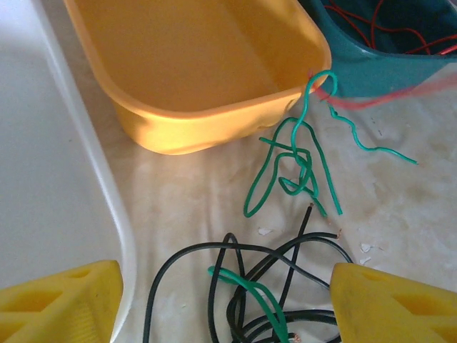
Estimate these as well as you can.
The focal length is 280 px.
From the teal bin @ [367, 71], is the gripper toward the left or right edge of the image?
left
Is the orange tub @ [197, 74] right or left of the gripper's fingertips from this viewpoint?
left
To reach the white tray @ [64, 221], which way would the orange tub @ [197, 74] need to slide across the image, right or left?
left
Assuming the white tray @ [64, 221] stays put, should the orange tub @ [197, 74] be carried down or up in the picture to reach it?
down
